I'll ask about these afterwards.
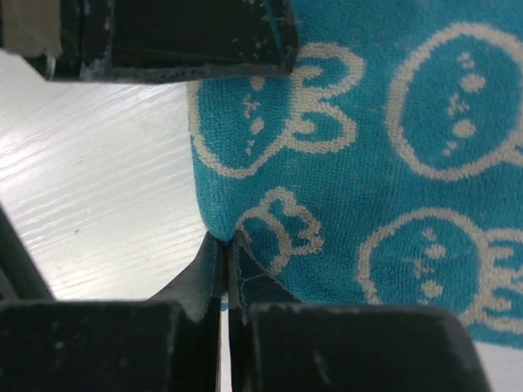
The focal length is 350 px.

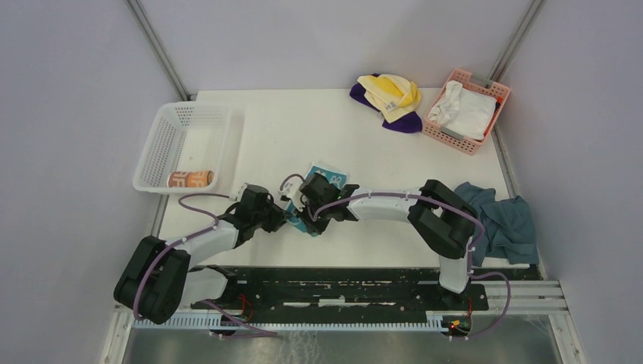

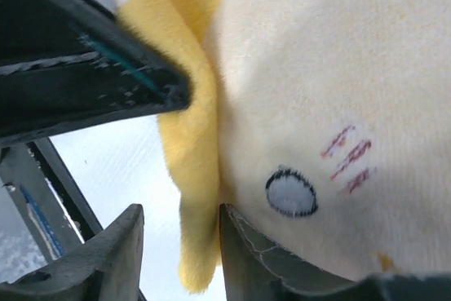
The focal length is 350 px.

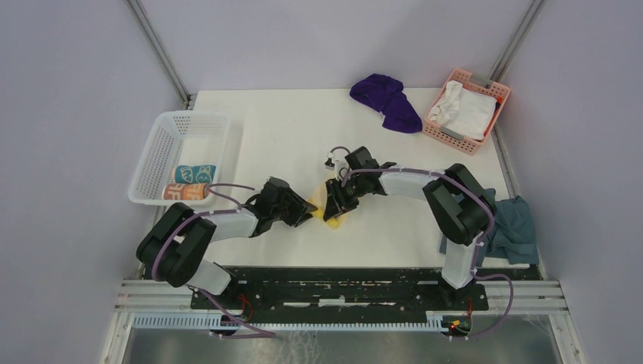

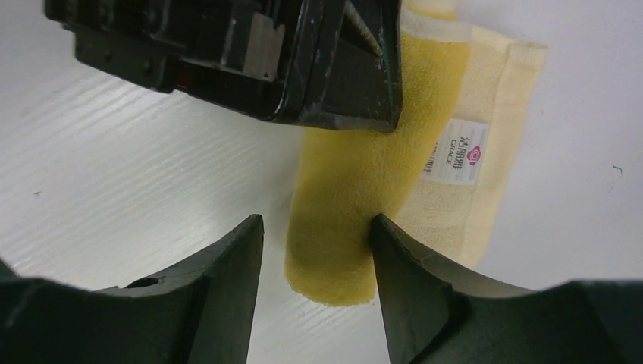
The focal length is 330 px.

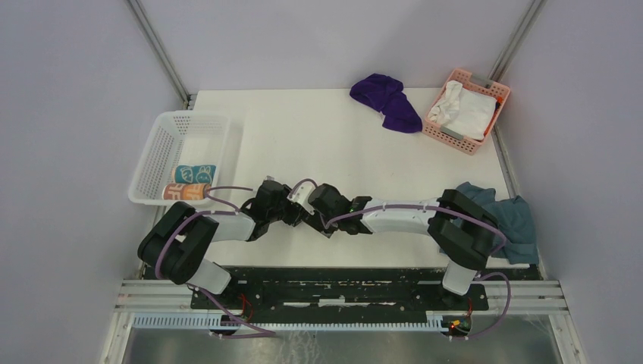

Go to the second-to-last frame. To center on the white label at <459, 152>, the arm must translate right.
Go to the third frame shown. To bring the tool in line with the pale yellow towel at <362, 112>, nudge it right.
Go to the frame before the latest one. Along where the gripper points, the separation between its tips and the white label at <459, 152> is 3.3 cm.
